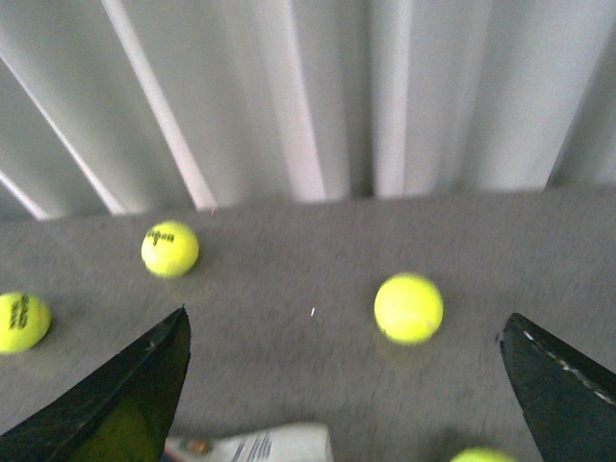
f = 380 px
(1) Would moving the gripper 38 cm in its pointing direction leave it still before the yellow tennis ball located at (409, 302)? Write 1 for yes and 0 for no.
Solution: 0
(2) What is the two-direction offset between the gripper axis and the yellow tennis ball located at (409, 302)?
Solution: It's 87 mm right and 167 mm down in the gripper's frame.
